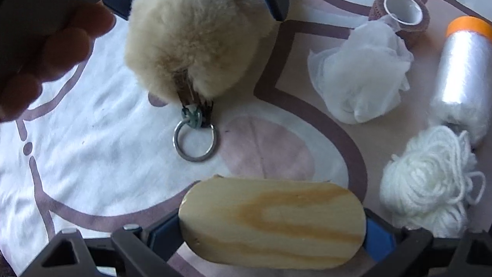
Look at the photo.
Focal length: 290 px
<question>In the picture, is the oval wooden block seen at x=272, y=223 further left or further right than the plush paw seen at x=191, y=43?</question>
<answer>Right.</answer>
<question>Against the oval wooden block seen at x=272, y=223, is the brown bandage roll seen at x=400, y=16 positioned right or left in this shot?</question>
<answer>Right.</answer>
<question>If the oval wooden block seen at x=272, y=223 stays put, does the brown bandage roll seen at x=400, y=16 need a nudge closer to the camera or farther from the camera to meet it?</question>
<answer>Closer.</answer>
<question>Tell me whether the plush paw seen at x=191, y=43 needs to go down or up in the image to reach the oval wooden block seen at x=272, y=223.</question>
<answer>Down.</answer>
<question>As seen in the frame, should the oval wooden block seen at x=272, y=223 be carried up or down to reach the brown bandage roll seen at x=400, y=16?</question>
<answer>Up.</answer>
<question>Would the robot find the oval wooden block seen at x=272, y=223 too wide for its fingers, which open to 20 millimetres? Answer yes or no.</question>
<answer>Yes.</answer>
